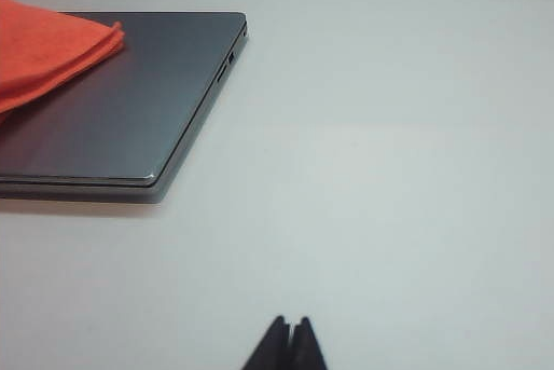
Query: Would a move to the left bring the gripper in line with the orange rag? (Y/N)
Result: Y
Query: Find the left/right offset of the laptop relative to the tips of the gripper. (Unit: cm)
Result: left: 13.9 cm
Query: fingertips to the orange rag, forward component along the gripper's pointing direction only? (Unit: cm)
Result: 28.5 cm
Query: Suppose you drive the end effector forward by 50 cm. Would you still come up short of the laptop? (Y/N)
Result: N
